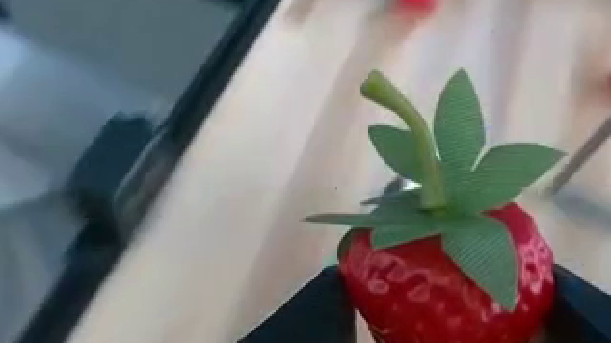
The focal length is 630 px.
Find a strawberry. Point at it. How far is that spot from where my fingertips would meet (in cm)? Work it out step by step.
Where the fingertips would meet: pixel (457, 297), depth ≈ 10.9 cm
Strawberry: pixel (444, 253), depth ≈ 9.1 cm
Forward = object depth - fingertip depth = 9.1 - 10.9 = -1.8 cm
Right of the fingertips ≈ -0.4 cm
Down from the fingertips ≈ -0.9 cm
Distance = sqrt(forward^2 + right^2 + down^2) = sqrt((-1.8)^2 + (-0.4)^2 + (-0.9)^2) = 2.1 cm
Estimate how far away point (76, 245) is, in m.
0.32
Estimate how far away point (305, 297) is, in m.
0.09
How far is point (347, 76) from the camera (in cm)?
43.9
